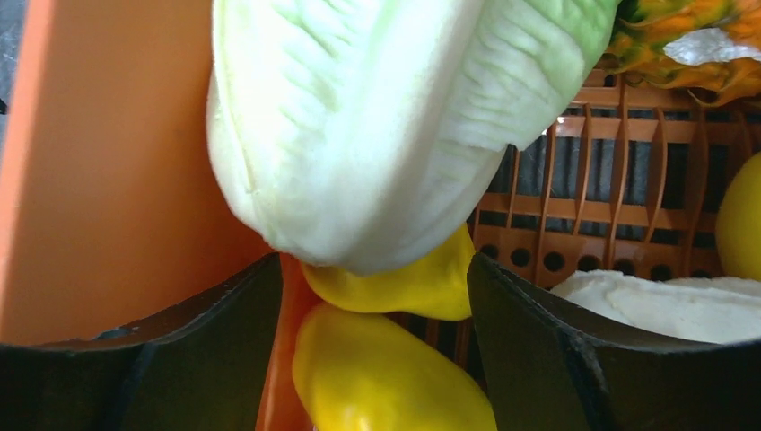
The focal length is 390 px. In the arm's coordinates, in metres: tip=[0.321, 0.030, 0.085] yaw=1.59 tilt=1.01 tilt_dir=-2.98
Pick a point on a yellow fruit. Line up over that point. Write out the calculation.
Yellow fruit: pixel (738, 220)
Where the gripper would land: (374, 260)
Offset right in the picture ≈ 0.138 m
Offset up in the picture ≈ 0.015 m
Picture right, in the arm's axes = (cos(yaw), sin(yaw)) = (cos(1.59), sin(1.59)) = (-0.019, 1.000)
Picture up, in the arm's axes = (-sin(yaw), cos(yaw)) = (-1.000, -0.019)
Move = offset right × picture right + offset up × picture up = 0.138 × (-0.019, 1.000) + 0.015 × (-1.000, -0.019) = (-0.018, 0.138) m
Goal = tip + move = (0.321, 0.030) + (-0.018, 0.138) = (0.303, 0.168) m
Distance to move = √((-0.018)² + 0.138²) = 0.139 m
Lined up to begin with (within 0.02 m)? 0.139 ≥ 0.02, so no
